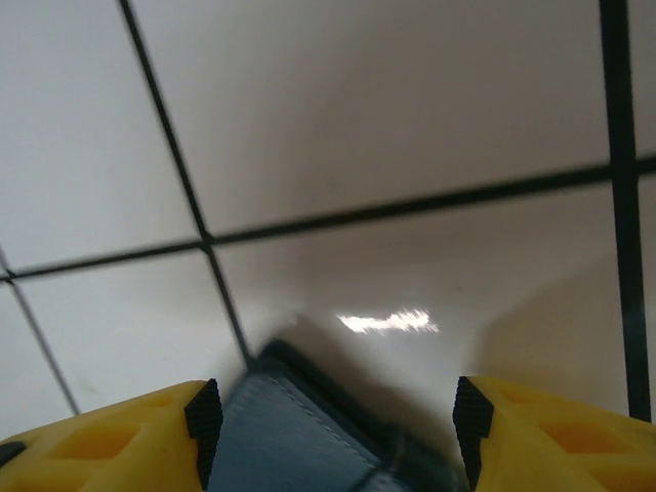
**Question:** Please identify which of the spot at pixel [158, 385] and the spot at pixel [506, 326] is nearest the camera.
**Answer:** The spot at pixel [506, 326].

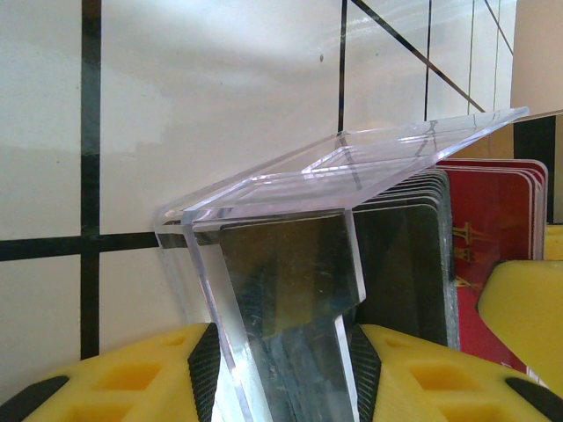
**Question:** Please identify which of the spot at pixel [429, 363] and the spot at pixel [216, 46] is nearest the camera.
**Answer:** The spot at pixel [429, 363].

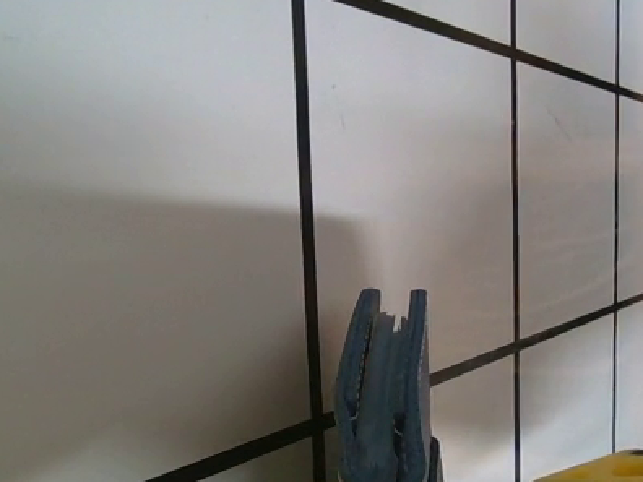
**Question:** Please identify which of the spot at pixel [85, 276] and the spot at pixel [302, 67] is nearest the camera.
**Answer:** The spot at pixel [85, 276].

